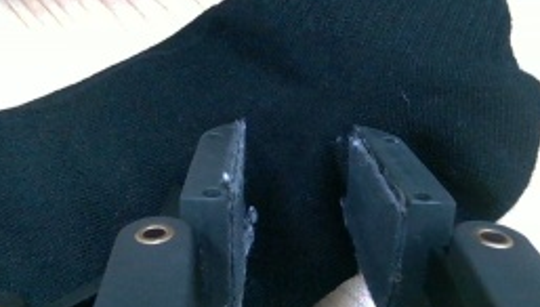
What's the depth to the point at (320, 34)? Looks like 12.2 cm.
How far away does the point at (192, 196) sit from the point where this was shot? Maybe 6.9 cm.
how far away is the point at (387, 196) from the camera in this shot 7.5 cm.
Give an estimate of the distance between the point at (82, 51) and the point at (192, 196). approx 8.6 cm
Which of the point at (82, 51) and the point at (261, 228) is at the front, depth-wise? The point at (261, 228) is closer.
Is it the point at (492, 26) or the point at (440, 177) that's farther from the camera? The point at (492, 26) is the farther one.
